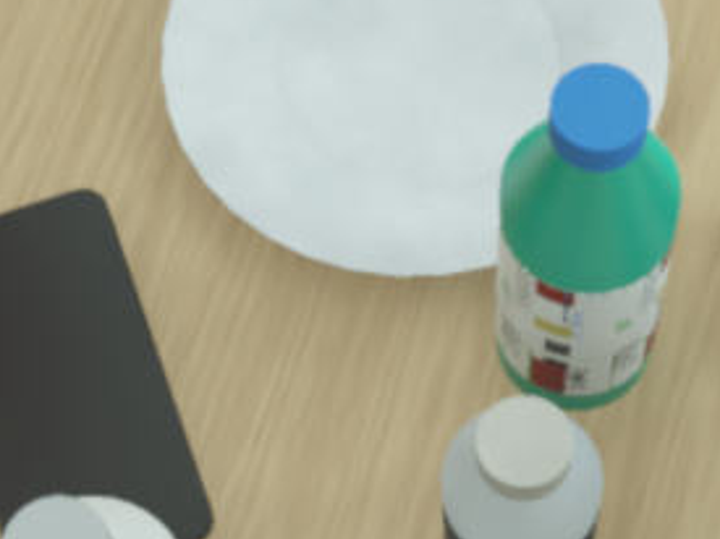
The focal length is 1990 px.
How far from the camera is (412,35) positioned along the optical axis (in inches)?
31.17

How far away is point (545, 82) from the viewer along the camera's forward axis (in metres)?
0.779

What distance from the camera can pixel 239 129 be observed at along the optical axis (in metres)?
0.769

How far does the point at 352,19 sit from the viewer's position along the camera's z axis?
2.613 feet

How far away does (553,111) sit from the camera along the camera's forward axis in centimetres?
58.6
